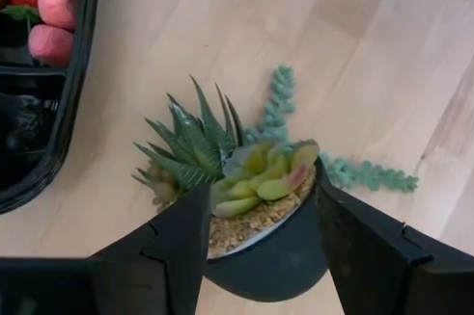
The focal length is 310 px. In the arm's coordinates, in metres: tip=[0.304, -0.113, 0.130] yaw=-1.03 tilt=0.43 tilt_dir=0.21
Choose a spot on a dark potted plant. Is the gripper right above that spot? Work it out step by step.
Dark potted plant: at (252, 195)
Going straight down, the gripper lands at: (233, 188)
Gap right in the picture ≈ 0.010 m
Gap up in the picture ≈ -0.003 m
Picture right, in the arm's axes = (cos(yaw), sin(yaw)) = (cos(-1.03), sin(-1.03)) = (0.515, -0.857)
Picture up, in the arm's axes = (-sin(yaw), cos(yaw)) = (0.857, 0.515)
Move = gap right × picture right + gap up × picture up = 0.010 × (0.515, -0.857) + (-0.003) × (0.857, 0.515) = (0.003, -0.010) m
New position = tip + move = (0.304, -0.113) + (0.003, -0.010) = (0.307, -0.123) m
Length of the move = √(0.003² + (-0.010)²) = 0.010 m
Lined up (within 0.02 m)? 0.010 < 0.02, so yes
